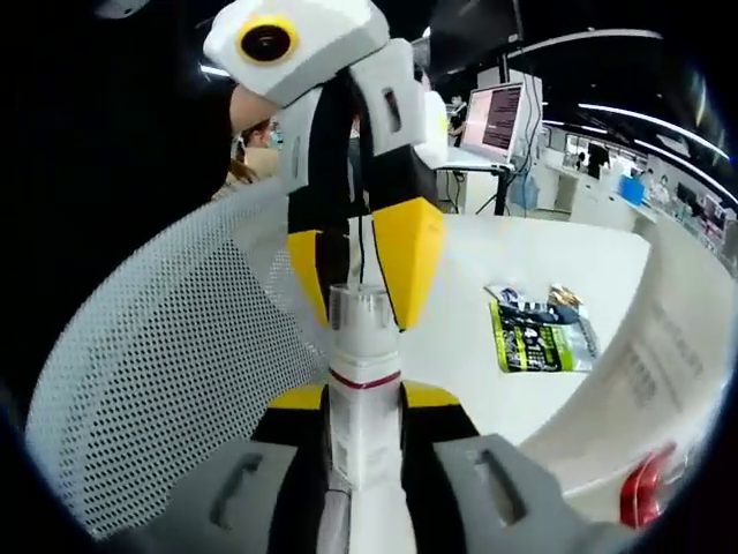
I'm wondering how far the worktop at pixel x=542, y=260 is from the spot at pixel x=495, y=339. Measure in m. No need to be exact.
I'd say 0.24 m.
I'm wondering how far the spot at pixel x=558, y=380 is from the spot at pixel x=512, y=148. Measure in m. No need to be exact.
I'd say 0.53 m.
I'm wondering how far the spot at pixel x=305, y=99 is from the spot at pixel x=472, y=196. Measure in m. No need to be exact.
I'd say 2.04 m.
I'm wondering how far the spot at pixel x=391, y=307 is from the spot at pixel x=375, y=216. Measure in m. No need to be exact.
I'd say 0.03 m.
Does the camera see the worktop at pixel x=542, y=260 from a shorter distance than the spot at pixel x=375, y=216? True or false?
false
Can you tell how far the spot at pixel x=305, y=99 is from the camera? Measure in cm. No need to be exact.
Roughly 10 cm.
